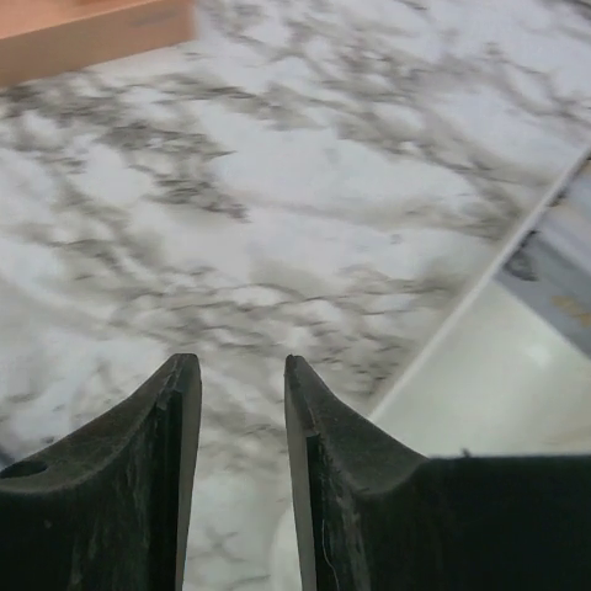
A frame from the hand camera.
Q: how much to nudge the hand left or right for the white oblong tray @ x=496, y=393
(Unit: centimeters) Count right as positive.
A: 15.4
Q: How far is the white oblong tray @ x=496, y=393 beyond where the jaws currently end, along the gripper axis, in centimeters?
A: 8.7
